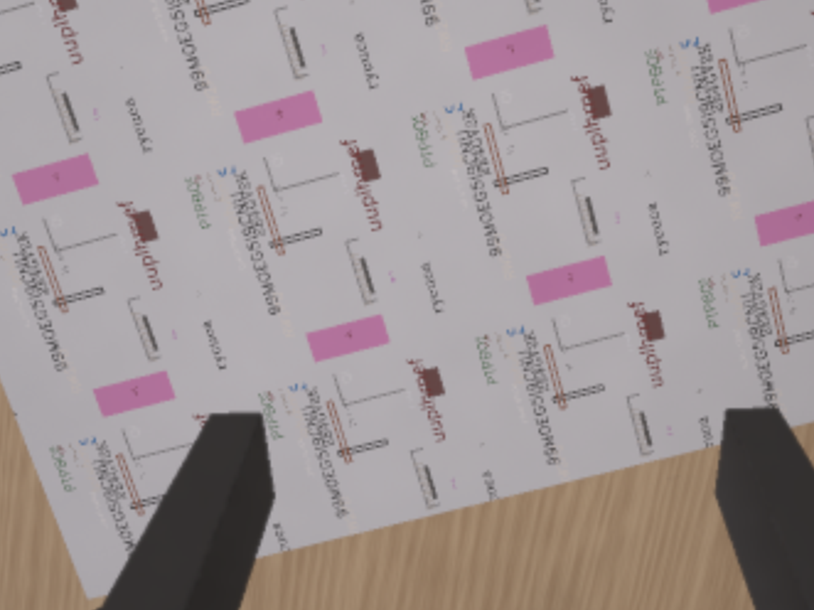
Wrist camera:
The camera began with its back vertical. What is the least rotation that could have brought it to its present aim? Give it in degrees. Approx. 73°.
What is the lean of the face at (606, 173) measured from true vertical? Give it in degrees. Approx. 90°.
